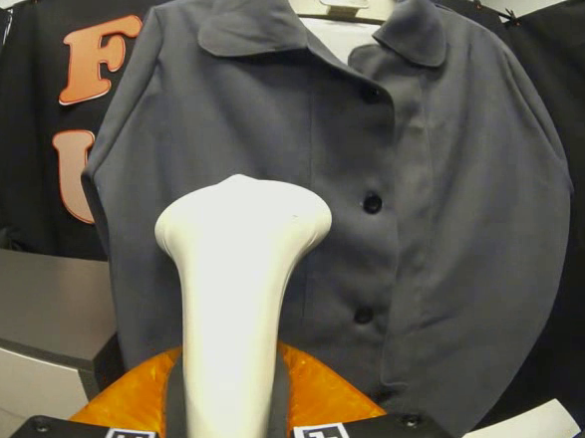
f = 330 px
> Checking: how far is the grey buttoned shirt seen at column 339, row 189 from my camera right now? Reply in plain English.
From where the picture was taken, the grey buttoned shirt seen at column 339, row 189 is about 249 millimetres away.
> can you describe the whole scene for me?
a grey collared garment with dark buttons hangs in front of a black backdrop, and a white tool with a wide head is held up in front of it by orange gripper fingers. on the left, orange letters are fixed to the backdrop above a piece of grey furniture. part of something white pokes in at the bottom right corner.
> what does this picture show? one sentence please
a gripper with orange fingers holds a white, flared-head tool that looks like a steamer in front of a grey garment with dark buttons.
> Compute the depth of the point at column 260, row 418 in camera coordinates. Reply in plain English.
From the lens, the point at column 260, row 418 is about 93 millimetres away.
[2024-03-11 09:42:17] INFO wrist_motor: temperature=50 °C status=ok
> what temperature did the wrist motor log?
50 °c
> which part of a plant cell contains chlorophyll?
the chloroplasts
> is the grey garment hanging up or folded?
hanging up
